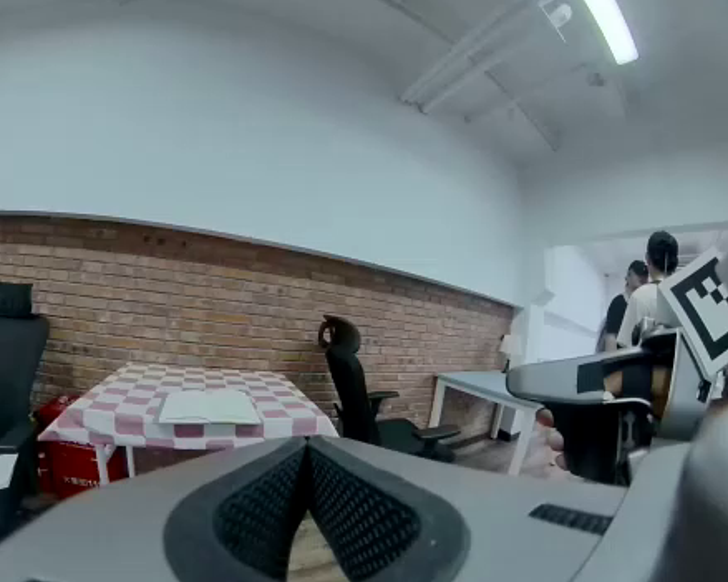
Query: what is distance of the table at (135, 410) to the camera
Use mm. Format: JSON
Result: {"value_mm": 461}
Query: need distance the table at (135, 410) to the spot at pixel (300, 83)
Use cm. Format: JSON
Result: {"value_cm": 185.4}
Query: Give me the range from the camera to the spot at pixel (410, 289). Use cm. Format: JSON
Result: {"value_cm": 181.8}
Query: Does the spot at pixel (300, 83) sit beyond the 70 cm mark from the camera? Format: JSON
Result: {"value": true}
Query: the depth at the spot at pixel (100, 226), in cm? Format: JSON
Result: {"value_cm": 78.2}
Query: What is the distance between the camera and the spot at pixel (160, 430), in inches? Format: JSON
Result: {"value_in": 18.4}
